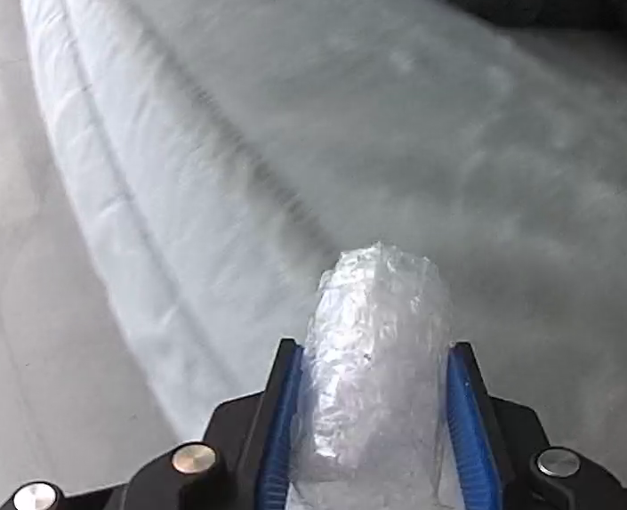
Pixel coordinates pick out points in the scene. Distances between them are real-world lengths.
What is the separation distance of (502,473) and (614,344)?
0.104 meters

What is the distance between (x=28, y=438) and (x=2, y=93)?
1.732ft

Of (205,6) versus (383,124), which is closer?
(383,124)

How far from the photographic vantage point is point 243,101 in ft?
0.648

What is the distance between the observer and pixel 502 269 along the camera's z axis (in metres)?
0.163

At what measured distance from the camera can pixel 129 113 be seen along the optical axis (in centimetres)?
23.3

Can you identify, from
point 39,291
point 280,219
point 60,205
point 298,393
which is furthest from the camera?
point 60,205

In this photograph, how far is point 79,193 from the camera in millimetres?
310

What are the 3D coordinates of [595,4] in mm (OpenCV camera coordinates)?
(165, -149, 269)

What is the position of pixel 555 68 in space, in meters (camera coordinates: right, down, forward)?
(0.118, -0.092, 0.240)

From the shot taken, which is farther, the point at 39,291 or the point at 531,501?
the point at 39,291

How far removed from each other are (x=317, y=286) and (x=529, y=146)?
10.0 cm

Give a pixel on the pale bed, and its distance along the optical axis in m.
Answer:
(342, 91), 0.199 m

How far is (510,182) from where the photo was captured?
0.598 feet

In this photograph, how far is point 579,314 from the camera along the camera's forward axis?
157 millimetres

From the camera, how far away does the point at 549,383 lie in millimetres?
146

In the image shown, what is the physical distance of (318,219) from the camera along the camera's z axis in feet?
0.568

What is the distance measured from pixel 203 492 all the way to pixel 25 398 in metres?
0.552
